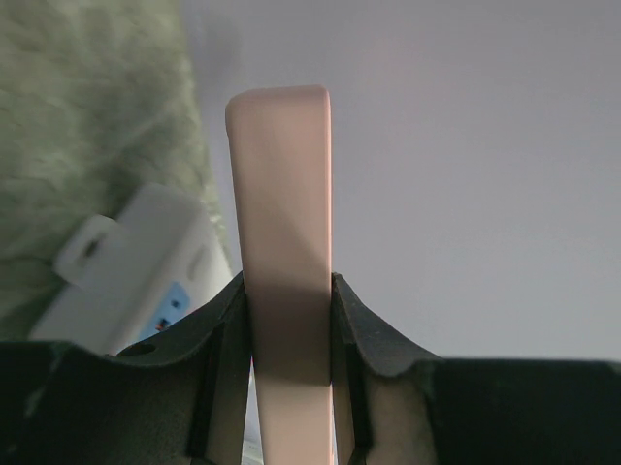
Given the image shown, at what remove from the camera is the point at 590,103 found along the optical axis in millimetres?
118

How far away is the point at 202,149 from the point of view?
0.678ft

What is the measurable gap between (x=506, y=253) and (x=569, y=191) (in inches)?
1.89

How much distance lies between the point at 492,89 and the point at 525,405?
0.122 m

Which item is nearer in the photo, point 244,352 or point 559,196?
point 244,352

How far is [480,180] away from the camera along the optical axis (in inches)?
6.21

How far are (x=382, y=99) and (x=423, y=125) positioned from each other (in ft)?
0.062

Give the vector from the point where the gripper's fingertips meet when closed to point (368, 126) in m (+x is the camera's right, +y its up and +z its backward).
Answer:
(0.030, 0.063, -0.009)

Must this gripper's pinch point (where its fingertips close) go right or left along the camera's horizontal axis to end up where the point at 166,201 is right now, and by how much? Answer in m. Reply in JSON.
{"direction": "left", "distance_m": 0.052}

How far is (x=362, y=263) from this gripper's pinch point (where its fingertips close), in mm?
105

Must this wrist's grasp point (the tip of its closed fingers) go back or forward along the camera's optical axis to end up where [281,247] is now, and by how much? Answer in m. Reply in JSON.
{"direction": "back", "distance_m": 0.041}

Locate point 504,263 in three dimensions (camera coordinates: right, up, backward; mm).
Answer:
(100, -15, -193)

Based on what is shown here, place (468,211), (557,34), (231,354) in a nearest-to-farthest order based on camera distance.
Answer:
(231,354)
(557,34)
(468,211)

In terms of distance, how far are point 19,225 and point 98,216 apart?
0.030m

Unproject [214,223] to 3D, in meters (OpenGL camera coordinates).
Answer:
(-0.061, 0.008, -0.247)

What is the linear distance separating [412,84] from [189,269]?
0.116m

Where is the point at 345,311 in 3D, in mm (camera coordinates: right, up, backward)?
(10, -20, -101)

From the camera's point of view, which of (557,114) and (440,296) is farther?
(440,296)

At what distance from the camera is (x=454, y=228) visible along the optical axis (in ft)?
0.611

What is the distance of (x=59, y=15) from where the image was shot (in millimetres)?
103

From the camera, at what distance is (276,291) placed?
113mm

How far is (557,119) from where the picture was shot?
0.126 m

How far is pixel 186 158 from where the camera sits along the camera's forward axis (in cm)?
19.6

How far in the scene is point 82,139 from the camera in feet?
0.414

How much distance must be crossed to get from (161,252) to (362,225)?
0.111 meters

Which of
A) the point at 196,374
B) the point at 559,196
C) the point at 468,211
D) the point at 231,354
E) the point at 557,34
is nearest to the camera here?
the point at 196,374

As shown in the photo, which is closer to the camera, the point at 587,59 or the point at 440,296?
the point at 587,59
